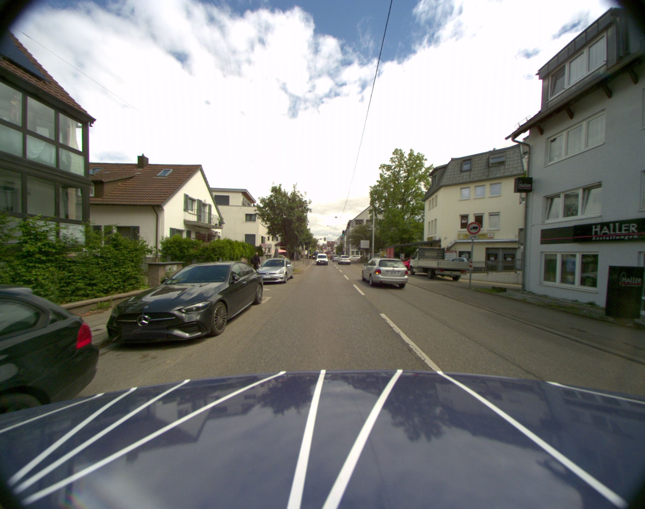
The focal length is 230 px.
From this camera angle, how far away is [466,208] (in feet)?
76.1

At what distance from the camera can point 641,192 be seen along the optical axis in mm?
7180

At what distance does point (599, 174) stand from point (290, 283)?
14124 millimetres

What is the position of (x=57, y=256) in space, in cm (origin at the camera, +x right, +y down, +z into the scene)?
(-657, -1, 559)

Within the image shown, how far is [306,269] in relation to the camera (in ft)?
81.7

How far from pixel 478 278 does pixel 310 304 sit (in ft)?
47.5

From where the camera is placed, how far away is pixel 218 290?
4976 millimetres

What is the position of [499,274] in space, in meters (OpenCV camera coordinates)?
(12.47, 1.26, 16.04)

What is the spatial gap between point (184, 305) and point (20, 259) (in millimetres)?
4384

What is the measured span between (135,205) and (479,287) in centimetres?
2195

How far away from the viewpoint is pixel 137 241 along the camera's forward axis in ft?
50.0

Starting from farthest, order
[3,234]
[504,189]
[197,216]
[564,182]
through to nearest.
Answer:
[504,189] → [197,216] → [564,182] → [3,234]

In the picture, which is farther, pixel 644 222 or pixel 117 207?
pixel 117 207

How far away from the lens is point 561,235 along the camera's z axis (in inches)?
377

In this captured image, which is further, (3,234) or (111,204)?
(111,204)

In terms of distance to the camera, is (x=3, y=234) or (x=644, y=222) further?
(x=644, y=222)

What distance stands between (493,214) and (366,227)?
2386 centimetres

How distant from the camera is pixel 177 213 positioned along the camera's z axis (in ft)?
54.7

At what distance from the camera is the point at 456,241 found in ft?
76.9

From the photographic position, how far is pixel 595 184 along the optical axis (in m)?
8.38

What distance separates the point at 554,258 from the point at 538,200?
3.00 m

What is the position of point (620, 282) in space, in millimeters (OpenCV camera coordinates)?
(7069, 602, 5401)

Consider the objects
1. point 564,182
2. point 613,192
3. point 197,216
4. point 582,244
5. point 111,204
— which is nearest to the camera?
point 613,192
